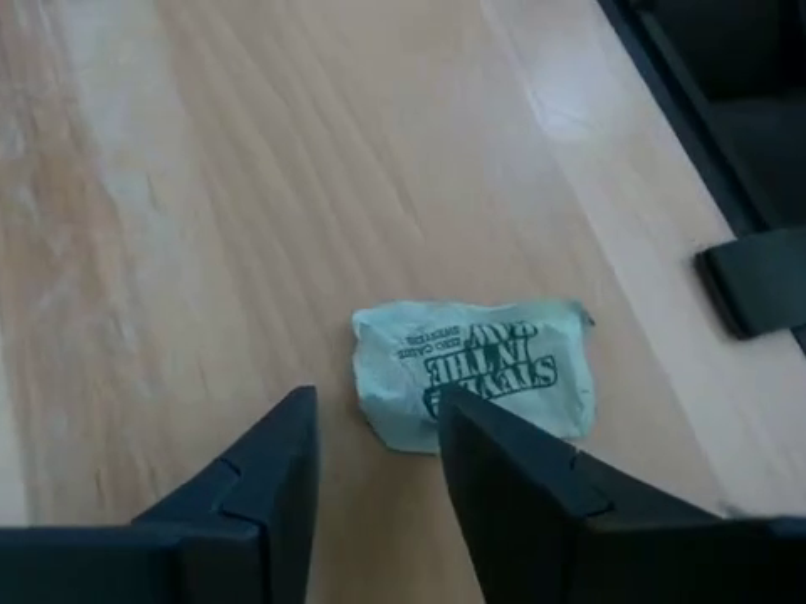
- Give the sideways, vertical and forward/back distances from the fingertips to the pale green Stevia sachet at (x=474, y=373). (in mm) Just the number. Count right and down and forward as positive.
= 20, -6, 2
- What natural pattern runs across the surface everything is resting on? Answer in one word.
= Grain
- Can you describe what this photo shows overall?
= A pale green sweetener sachet lies on a light wooden surface, with two dark gripper fingers reaching in from the bottom edge. Part of a black object with a dark interior is visible in the top right corner.
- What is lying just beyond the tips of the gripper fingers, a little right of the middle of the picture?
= It is a small, pale green paper sachet of Stevia in the Raw sweetener.
